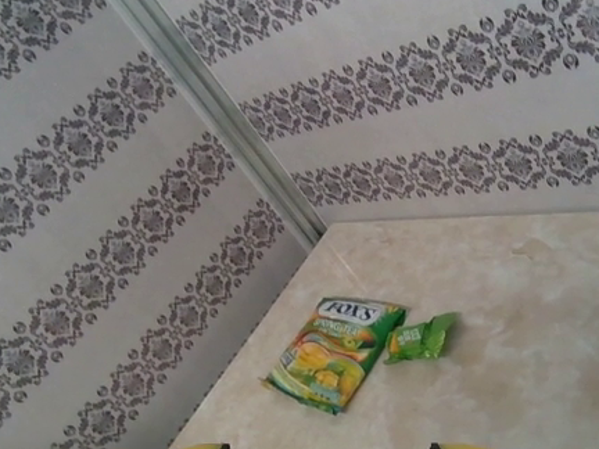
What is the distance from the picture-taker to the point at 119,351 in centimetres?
72.5

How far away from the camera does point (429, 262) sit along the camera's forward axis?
0.671 metres

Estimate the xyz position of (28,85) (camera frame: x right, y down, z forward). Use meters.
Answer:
(-0.318, -0.163, 0.669)

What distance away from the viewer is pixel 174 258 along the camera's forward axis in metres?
0.779

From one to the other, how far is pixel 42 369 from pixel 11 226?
17.5cm

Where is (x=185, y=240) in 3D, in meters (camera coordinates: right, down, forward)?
(-0.163, 0.024, 0.791)

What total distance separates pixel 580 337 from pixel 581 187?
0.579ft

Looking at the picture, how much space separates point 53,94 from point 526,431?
25.14 inches

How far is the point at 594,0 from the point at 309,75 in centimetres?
33.4

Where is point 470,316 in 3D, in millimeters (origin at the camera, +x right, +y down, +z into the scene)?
(181, 97, 562)

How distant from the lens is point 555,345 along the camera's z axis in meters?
0.475

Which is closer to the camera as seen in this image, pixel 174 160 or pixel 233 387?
pixel 233 387

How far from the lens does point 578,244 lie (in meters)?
0.548

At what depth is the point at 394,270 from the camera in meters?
0.701

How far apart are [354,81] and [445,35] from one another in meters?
0.138

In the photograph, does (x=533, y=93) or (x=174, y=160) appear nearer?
(x=533, y=93)

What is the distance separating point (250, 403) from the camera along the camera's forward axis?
2.197 feet

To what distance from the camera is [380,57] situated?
601mm

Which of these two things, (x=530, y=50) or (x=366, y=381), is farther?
(x=366, y=381)

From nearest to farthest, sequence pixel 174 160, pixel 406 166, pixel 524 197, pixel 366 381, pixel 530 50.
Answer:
pixel 530 50 < pixel 366 381 < pixel 524 197 < pixel 406 166 < pixel 174 160

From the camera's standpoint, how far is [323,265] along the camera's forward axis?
2.662 feet

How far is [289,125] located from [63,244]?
33.4 cm

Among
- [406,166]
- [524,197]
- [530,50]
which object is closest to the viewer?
[530,50]
